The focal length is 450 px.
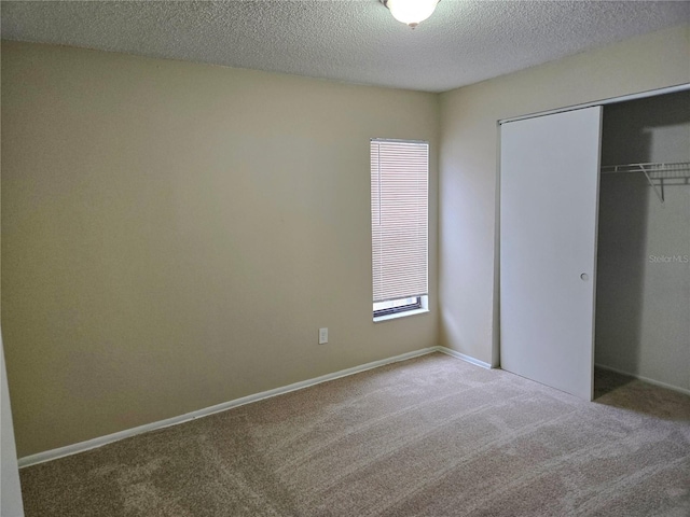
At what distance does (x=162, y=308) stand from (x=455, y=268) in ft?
8.46

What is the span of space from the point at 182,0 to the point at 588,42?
7.98 ft

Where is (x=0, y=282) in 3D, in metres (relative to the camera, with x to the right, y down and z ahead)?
(-1.93, 0.14, 2.49)

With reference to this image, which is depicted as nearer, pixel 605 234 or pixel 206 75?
pixel 206 75

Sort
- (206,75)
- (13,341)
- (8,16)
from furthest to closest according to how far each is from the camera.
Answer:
(206,75) > (13,341) > (8,16)

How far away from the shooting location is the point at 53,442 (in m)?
2.71

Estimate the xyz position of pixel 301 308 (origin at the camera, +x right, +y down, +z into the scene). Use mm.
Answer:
(-349, 401, 3562)

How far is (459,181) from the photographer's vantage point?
4.06m

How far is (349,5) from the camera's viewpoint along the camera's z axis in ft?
7.10

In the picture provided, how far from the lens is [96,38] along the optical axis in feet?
8.13

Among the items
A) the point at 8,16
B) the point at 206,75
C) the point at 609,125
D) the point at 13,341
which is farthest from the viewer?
the point at 609,125

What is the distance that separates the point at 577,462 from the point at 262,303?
7.44ft

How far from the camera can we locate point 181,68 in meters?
2.93

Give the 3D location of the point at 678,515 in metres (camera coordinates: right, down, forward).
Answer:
(1.56, 1.20, 2.08)

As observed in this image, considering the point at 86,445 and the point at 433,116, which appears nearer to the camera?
the point at 86,445

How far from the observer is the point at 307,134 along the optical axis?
3.46 m

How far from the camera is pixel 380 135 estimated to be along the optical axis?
3820 mm

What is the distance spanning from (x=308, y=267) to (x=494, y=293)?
5.35ft

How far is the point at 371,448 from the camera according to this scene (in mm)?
2717

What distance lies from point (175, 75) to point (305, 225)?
1370 millimetres

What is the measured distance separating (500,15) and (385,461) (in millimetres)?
2526

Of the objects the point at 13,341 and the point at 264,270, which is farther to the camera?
the point at 264,270

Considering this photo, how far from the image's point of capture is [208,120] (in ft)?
9.98
